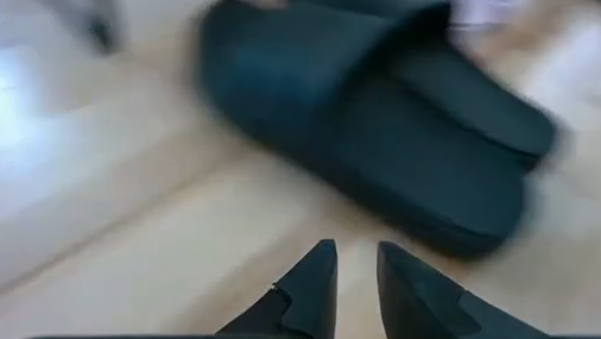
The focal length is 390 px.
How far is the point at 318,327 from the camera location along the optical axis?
6.1cm

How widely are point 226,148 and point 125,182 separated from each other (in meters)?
0.06

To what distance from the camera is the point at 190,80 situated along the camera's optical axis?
0.826 ft

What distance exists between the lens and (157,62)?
25.5 cm

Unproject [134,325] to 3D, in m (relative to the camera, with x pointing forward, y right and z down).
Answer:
(0.161, -0.069, 0.065)

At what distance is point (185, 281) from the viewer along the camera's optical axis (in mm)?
177

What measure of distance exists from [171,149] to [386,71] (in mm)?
149

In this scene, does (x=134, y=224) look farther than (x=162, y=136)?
No

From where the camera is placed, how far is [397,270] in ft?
0.27

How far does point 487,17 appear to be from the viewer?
0.39m

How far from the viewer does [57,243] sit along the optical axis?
175mm

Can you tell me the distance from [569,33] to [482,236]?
0.37m

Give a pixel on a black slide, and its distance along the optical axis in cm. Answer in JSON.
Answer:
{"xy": [379, 113], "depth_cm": 24.1}

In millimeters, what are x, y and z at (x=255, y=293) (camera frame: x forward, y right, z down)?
(180, -21, 58)

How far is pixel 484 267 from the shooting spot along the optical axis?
216 millimetres

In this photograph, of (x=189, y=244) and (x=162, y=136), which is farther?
(x=162, y=136)

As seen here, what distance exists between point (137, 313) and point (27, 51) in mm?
174

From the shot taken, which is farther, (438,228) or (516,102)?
(516,102)
